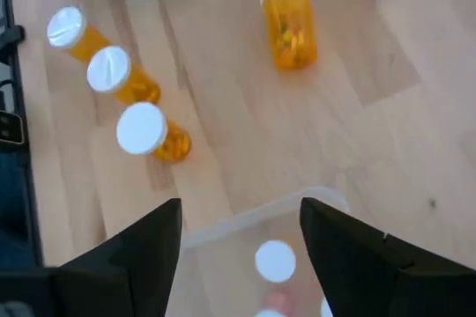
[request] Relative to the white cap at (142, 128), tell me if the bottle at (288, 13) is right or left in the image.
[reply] right
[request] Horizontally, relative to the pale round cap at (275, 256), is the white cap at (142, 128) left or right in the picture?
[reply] left
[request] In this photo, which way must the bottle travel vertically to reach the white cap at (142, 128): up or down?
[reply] down
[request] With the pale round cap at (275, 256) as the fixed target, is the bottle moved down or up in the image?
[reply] down
